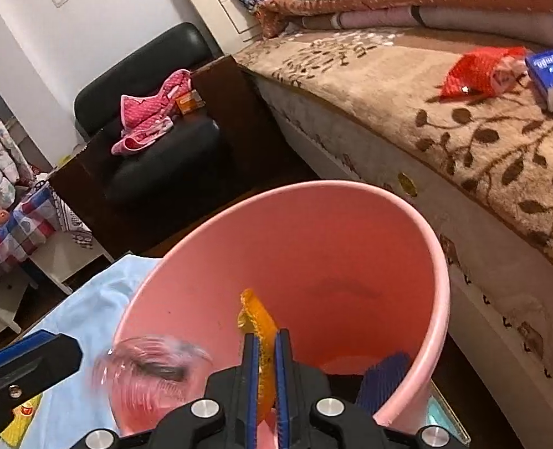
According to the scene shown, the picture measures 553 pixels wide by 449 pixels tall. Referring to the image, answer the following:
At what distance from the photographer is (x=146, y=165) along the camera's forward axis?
1293mm

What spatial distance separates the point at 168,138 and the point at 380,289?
49.43 inches

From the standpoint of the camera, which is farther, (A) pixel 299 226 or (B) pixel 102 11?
(B) pixel 102 11

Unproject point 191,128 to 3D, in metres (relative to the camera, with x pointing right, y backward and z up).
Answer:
(-0.335, -1.311, 0.392)

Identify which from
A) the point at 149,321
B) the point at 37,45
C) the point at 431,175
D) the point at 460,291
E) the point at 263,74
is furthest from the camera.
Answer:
the point at 37,45

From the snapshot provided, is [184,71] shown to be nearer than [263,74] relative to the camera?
No

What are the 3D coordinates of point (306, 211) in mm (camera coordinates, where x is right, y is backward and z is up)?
(24, -277, 10)

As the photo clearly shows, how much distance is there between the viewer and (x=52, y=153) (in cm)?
170.8

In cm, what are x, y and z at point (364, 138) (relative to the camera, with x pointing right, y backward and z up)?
(13.5, -50.4, 13.3)

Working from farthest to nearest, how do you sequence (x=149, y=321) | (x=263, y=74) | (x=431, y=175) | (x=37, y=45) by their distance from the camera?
(x=37, y=45), (x=263, y=74), (x=431, y=175), (x=149, y=321)

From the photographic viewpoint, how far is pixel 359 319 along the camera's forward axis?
32.6 centimetres

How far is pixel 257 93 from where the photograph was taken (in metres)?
1.243

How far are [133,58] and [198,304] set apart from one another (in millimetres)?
1738

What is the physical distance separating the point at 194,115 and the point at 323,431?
1.503 m

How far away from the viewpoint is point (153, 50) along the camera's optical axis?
155.0 cm

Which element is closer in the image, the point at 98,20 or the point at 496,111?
the point at 496,111

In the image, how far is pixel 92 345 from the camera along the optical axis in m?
0.287

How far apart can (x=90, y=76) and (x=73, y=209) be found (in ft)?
2.958

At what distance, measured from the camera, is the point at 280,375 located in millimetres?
93

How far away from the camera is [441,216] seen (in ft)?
1.219

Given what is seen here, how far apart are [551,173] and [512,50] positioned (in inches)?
6.55

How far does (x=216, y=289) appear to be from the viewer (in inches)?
11.67

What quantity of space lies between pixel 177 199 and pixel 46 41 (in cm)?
135.9
